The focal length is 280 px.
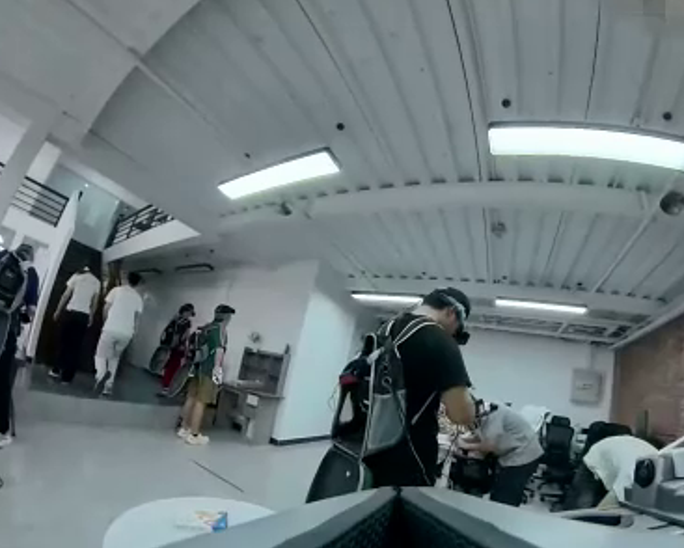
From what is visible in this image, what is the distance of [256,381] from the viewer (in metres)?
3.788

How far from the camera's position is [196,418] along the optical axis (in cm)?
292.1

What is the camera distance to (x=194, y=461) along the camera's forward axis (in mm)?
2216

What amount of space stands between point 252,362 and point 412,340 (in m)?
3.561

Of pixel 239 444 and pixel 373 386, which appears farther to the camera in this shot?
pixel 239 444

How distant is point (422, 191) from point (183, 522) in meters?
2.574

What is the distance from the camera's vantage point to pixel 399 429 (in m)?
0.817

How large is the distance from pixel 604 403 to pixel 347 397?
16.079 ft

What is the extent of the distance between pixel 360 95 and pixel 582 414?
5223mm

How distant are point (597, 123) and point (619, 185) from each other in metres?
0.978

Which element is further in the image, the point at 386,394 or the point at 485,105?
the point at 485,105

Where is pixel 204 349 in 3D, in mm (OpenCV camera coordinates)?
(-1621, 800, 3107)

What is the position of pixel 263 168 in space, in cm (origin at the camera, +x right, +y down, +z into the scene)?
(-58.6, -79.6, 216.3)

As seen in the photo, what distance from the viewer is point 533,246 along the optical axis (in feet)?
8.764

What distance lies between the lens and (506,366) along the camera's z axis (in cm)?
391.8

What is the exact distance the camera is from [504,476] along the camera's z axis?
1.384m

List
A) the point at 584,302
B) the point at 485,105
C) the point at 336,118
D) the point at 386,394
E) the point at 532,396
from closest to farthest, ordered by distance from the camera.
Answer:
the point at 386,394
the point at 485,105
the point at 336,118
the point at 584,302
the point at 532,396

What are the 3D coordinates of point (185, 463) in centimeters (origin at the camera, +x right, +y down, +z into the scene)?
(-154.8, 164.0, 212.6)

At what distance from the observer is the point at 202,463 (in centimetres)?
221.2

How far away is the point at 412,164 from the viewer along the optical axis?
7.513ft

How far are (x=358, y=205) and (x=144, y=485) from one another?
2.906 metres

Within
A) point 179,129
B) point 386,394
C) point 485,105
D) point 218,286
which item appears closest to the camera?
point 386,394

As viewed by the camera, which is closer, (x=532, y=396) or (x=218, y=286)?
(x=532, y=396)
